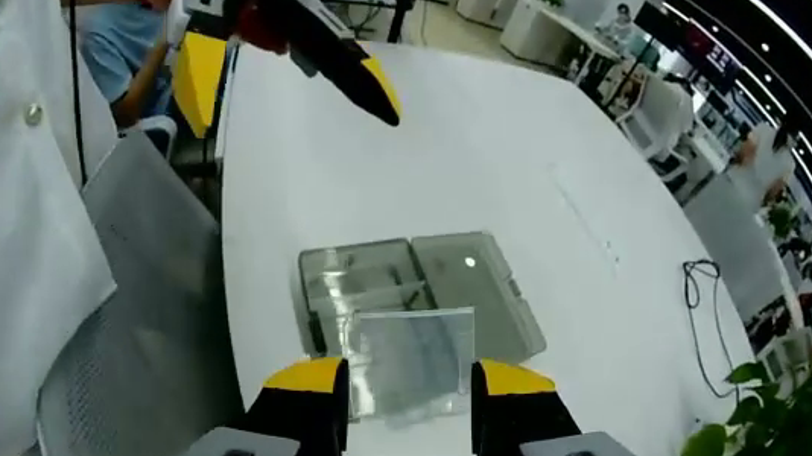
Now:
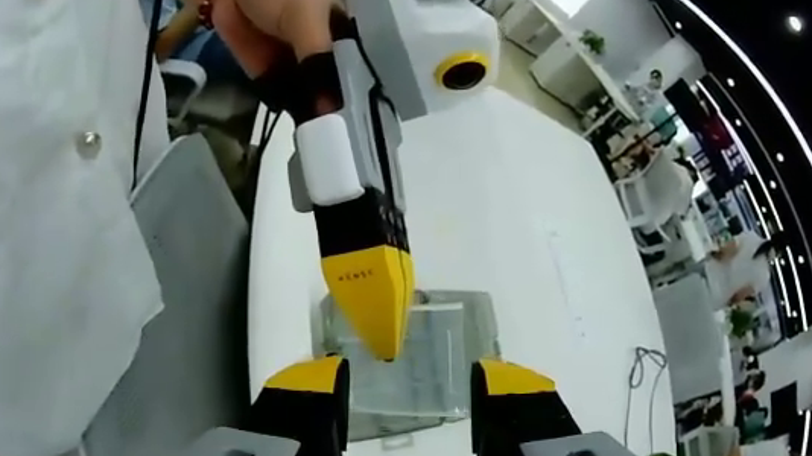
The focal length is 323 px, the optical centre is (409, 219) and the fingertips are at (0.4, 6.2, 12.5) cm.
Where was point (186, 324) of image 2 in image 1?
[161, 324]
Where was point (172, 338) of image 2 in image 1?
[148, 338]
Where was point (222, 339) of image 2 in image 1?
[203, 339]
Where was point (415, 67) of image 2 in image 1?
out of view
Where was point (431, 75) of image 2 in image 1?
out of view
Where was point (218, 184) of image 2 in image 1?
[171, 179]
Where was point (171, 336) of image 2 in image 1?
[146, 337]
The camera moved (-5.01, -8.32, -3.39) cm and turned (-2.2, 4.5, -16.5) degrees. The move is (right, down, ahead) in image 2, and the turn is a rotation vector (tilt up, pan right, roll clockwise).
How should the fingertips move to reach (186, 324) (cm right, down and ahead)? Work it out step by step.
In image 1: (161, 324)
Lens distortion: too large to triangulate
Depth by eye ≈ 21.2 cm
Right of the camera ≈ -18.7 cm
Down from the camera ≈ 8.8 cm
Offset = (right, down, depth) - fingertips = (-18.7, 8.8, 21.2) - (0.4, 6.2, 12.5) = (-19.1, 2.6, 8.7) cm
Would closing now pinch that exact spot? no
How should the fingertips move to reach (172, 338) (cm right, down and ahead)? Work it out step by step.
In image 1: (148, 338)
Lens distortion: too large to triangulate
Depth by eye ≈ 19.0 cm
Right of the camera ≈ -18.6 cm
Down from the camera ≈ 9.4 cm
Offset = (right, down, depth) - fingertips = (-18.6, 9.4, 19.0) - (0.4, 6.2, 12.5) = (-19.0, 3.2, 6.5) cm
Would closing now pinch that exact spot? no
